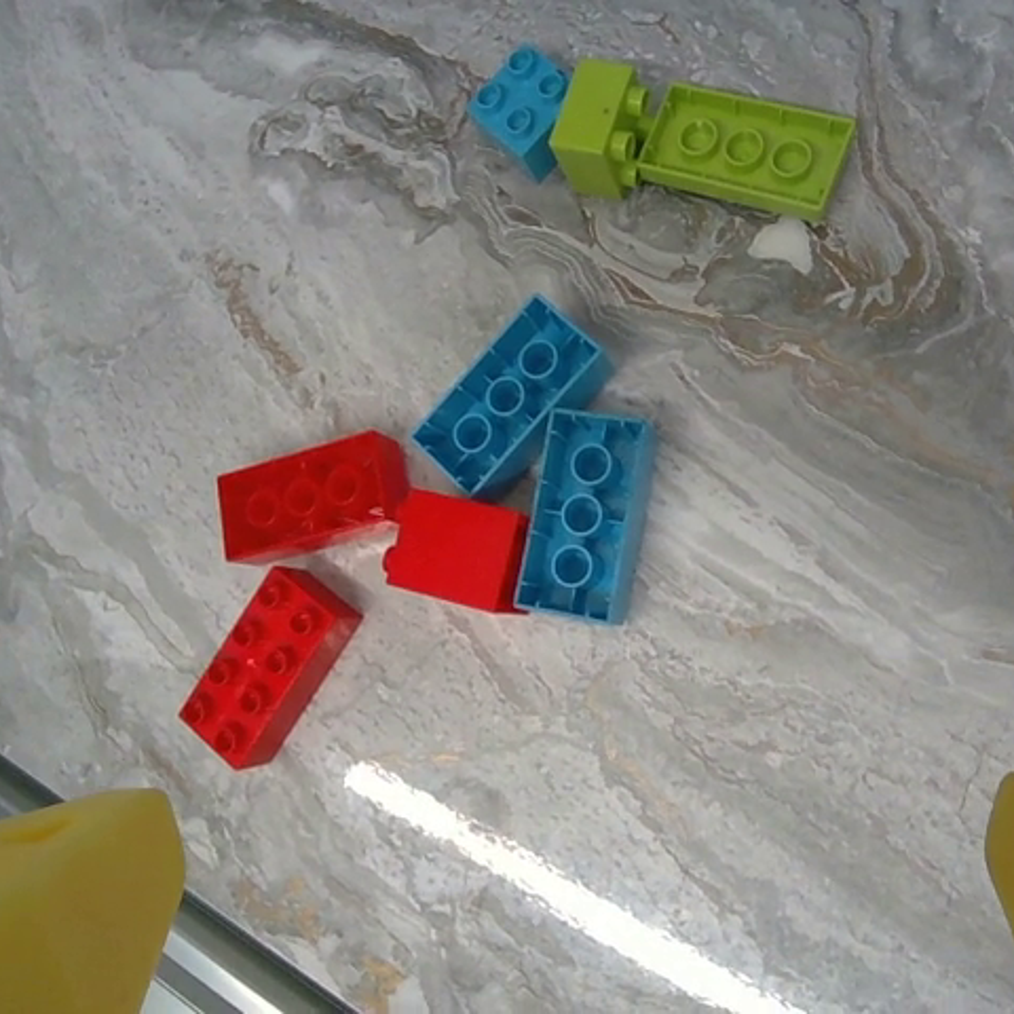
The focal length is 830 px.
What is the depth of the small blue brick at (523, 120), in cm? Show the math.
Real size ≈ 3.3 cm
Edges: (498, 147), (567, 75)
Apparent size = √((567 - 498)² + (147 - 75)²) = 100 px
Depth = focal length × real size / apparent size = 830 × 3.3 / 100 = 27.4 cm
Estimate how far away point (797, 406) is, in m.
0.263
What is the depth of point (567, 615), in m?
0.249
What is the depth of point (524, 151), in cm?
28.2
